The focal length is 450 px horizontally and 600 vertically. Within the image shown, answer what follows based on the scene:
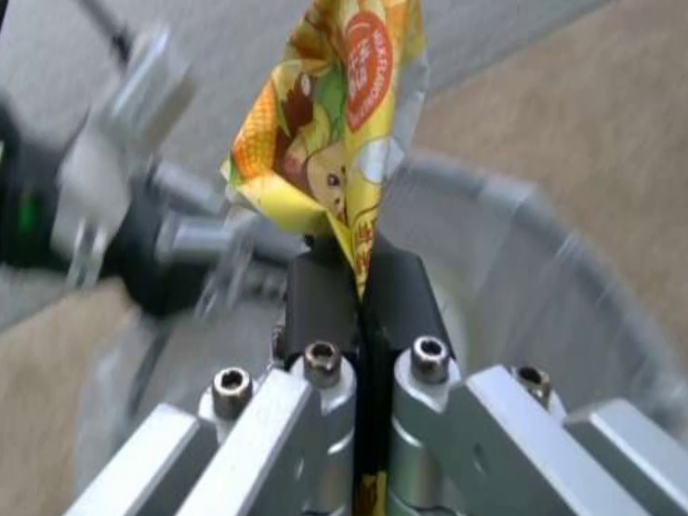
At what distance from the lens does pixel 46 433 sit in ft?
1.69

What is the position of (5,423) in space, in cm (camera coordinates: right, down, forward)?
(-42.8, 15.7, 52.8)

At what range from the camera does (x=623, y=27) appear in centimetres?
80.3

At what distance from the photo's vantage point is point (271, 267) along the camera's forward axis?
0.23 meters

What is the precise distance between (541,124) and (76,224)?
0.69m

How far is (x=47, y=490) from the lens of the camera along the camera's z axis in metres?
0.48

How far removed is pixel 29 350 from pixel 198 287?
53.6 centimetres

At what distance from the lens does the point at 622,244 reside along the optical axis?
56.9cm

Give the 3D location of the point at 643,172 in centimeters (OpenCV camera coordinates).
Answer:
(39.4, -8.6, 62.4)

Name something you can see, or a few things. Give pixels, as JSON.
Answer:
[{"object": "yellow wrapper", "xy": [333, 125]}]

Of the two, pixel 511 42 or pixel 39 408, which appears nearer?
pixel 39 408

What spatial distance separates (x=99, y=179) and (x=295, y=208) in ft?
0.35

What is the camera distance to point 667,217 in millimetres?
578

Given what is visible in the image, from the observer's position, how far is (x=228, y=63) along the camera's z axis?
0.94 m

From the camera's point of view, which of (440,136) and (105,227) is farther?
(440,136)

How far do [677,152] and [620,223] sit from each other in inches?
5.29

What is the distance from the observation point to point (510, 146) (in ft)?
2.28

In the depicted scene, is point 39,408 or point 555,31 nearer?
point 39,408
